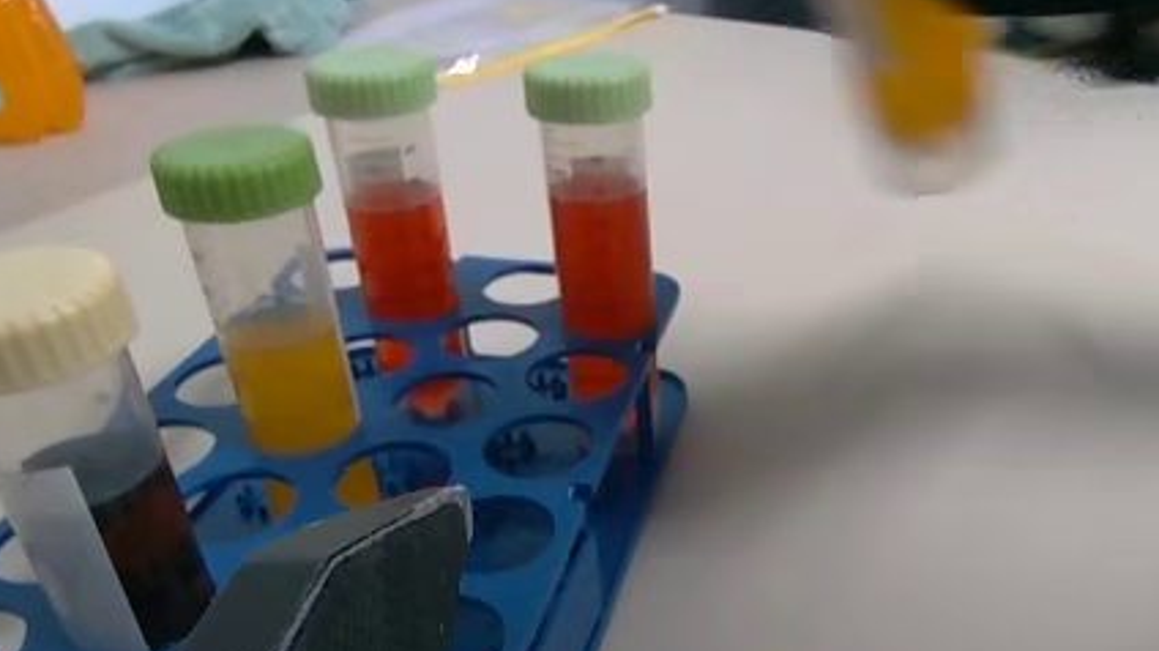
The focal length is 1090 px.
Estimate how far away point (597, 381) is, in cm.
31.2
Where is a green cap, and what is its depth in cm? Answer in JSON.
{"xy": [236, 173], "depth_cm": 22.6}
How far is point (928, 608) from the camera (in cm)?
27.8
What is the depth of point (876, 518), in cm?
31.0
